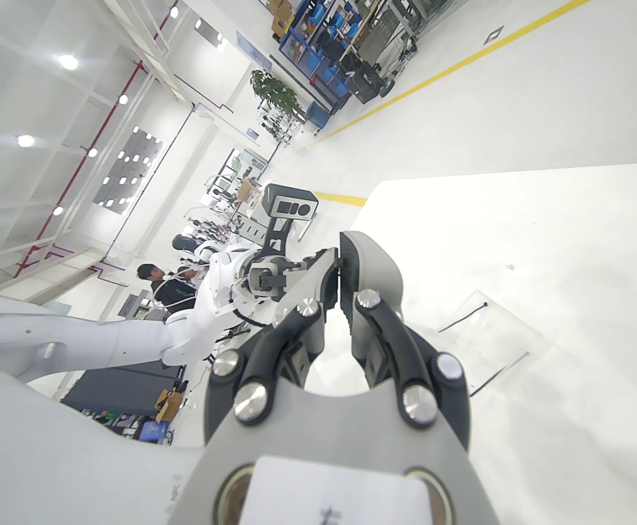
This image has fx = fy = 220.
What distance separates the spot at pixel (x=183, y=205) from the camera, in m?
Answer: 5.96 m
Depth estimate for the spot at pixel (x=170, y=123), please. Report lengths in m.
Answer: 5.52 m
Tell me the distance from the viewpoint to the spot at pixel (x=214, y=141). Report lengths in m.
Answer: 5.88 m
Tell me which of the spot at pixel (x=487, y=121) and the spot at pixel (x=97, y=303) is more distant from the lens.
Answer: the spot at pixel (x=97, y=303)
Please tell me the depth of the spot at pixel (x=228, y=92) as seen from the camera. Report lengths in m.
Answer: 5.61 m
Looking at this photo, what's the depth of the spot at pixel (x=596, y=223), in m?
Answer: 0.30 m
